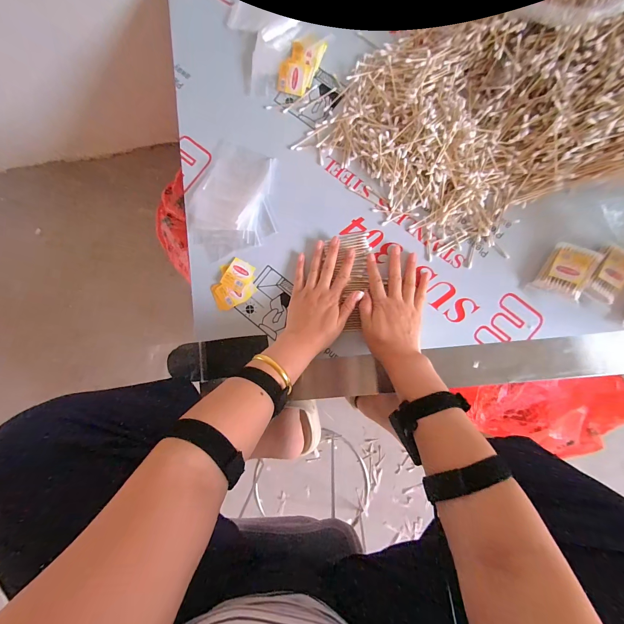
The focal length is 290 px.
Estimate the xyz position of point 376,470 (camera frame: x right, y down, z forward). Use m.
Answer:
(0.198, 0.490, 0.880)

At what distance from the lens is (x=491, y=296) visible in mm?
445

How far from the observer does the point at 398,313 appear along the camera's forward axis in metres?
0.413

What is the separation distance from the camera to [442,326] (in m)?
0.438

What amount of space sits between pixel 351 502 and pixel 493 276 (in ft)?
2.579

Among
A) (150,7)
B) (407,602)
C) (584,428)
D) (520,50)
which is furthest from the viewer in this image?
(150,7)

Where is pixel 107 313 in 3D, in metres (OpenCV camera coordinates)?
(-0.769, 0.006, 1.075)

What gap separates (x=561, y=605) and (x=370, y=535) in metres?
0.814

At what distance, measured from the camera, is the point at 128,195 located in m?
1.073

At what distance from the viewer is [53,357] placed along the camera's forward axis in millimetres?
1006

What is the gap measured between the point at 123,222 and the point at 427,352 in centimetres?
116.6

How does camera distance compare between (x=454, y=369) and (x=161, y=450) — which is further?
(x=454, y=369)

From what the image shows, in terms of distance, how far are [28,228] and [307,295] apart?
1172 millimetres

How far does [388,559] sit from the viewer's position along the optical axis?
38.2 cm

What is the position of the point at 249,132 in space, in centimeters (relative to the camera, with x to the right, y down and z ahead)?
(-10.5, -30.4, 48.3)

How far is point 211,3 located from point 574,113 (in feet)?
2.015

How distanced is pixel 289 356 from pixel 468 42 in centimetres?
52.4

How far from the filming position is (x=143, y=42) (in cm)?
90.0

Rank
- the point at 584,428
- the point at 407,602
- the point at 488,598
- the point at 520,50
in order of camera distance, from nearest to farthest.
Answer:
the point at 488,598, the point at 407,602, the point at 520,50, the point at 584,428

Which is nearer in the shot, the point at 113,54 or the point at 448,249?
the point at 448,249

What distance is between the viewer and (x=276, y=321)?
1.518 ft

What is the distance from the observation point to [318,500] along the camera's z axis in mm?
882

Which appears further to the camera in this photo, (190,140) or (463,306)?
(190,140)
